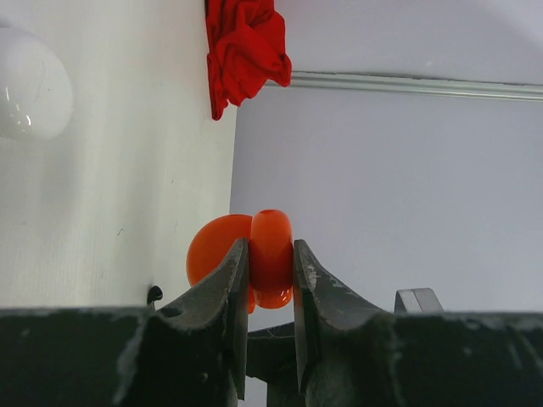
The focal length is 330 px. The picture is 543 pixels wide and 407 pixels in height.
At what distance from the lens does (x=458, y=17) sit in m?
0.576

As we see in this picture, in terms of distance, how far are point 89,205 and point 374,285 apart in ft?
2.367

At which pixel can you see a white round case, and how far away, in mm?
(30, 86), 143 mm

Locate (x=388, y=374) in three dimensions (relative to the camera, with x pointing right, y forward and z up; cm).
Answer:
(1.3, 3.7, -1.9)

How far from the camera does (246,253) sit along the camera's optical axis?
0.417 feet

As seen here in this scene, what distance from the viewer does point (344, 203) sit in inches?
32.38

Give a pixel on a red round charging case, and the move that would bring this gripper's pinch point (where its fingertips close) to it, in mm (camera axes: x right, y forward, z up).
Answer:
[271,250], offset (0, -10, -1)

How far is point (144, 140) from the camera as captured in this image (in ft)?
0.996

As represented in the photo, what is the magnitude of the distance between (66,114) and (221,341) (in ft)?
0.507

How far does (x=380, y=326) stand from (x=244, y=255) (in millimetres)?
89

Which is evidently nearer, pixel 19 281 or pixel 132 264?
pixel 19 281

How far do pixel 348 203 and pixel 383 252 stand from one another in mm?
146

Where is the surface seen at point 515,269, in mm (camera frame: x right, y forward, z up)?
(582, 798, -162)

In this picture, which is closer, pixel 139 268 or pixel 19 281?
pixel 19 281

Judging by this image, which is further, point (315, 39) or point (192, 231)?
point (315, 39)

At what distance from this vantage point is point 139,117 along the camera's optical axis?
0.948 feet

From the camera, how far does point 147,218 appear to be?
0.319 meters

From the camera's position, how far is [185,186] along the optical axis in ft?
1.419

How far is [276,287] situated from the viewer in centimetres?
13.9
